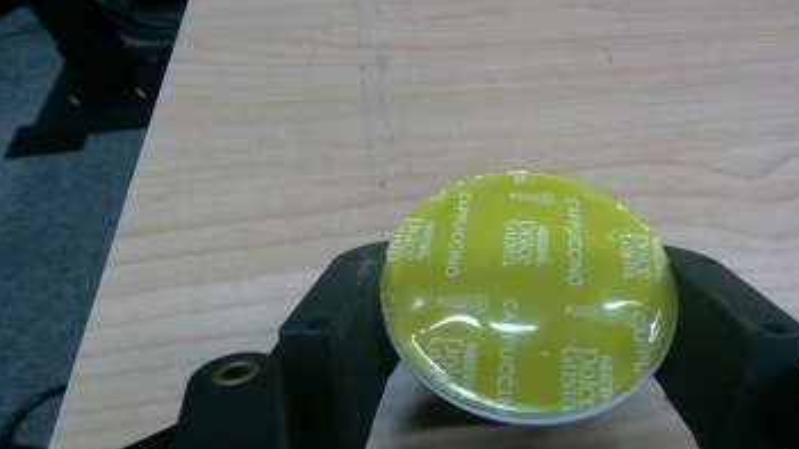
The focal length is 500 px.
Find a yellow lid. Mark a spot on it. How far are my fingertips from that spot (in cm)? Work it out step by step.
Where the fingertips would meet: pixel (517, 299), depth ≈ 11.4 cm
Yellow lid: pixel (531, 290), depth ≈ 8.8 cm
Forward = object depth - fingertip depth = 8.8 - 11.4 = -2.6 cm
Right of the fingertips ≈ 0.0 cm
Down from the fingertips ≈ -0.3 cm
Straight-line distance = √(forward² + right² + down²) = √((-2.6)² + 0.0² + (-0.3)²) = 2.6 cm
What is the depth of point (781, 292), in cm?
13.5
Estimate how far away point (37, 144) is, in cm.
108.2
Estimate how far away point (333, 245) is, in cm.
14.7
